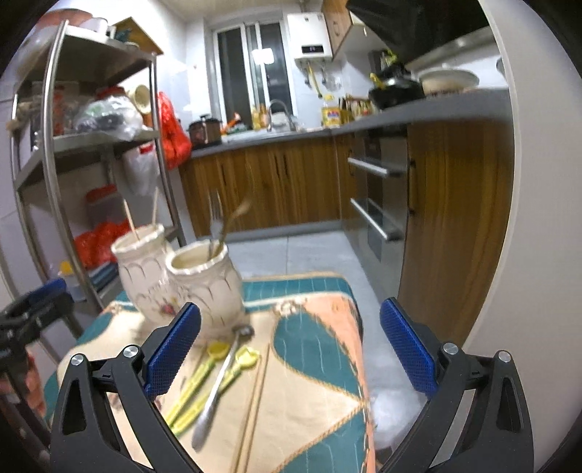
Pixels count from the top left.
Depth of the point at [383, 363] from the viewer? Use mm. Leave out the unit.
682
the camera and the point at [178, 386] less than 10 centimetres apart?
no
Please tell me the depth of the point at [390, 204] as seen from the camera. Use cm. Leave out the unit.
70.5
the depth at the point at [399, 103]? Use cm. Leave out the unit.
83.6
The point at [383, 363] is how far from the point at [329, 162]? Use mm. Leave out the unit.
1334
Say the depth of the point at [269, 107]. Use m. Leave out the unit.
1.901
